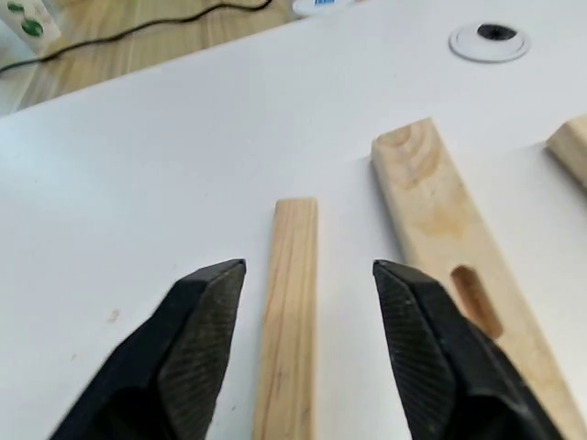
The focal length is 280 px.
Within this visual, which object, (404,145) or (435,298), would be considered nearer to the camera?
(435,298)

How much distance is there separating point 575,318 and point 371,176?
0.121 metres

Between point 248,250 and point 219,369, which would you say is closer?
point 219,369

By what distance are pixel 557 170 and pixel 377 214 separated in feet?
0.337

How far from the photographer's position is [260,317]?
0.142 meters

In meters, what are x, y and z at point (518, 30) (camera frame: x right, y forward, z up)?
(0.181, 0.228, 0.176)

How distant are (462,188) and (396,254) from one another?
1.86 inches

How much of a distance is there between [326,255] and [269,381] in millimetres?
69

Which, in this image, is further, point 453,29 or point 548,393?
point 453,29

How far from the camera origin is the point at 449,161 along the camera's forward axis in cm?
15.3

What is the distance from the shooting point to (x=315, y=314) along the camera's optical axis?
13.7cm

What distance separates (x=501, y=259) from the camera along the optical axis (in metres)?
0.124

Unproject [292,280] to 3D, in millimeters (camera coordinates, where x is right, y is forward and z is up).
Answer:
(-5, 141, -20)

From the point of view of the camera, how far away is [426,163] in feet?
0.510

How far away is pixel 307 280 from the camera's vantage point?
5.53 inches

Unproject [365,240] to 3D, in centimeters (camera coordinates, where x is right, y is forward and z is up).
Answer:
(3.6, 15.5, 0.0)

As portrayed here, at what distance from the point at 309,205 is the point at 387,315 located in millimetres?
94

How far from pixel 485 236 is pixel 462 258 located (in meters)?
0.016

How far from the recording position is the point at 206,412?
0.070 metres

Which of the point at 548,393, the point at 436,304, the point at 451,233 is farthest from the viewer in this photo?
the point at 451,233

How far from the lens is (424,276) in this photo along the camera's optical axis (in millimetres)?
78

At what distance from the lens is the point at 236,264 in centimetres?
9.3

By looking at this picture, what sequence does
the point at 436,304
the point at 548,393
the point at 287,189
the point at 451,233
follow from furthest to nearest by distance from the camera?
the point at 287,189
the point at 451,233
the point at 548,393
the point at 436,304
